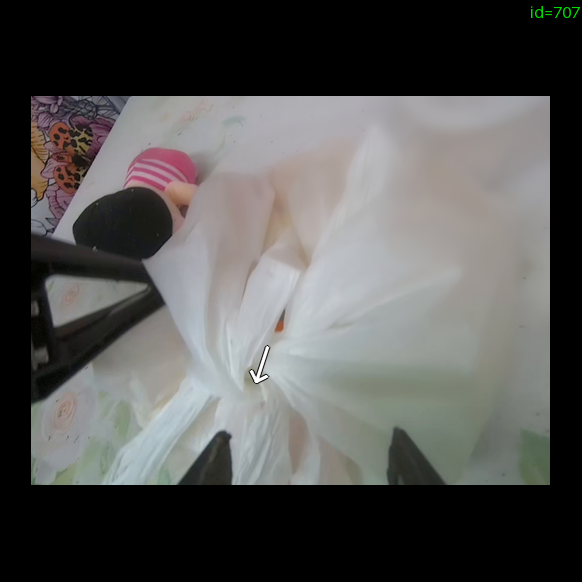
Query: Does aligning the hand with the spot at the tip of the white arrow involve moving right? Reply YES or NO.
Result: NO
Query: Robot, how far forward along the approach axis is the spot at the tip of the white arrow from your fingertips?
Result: Approx. 0.032 m
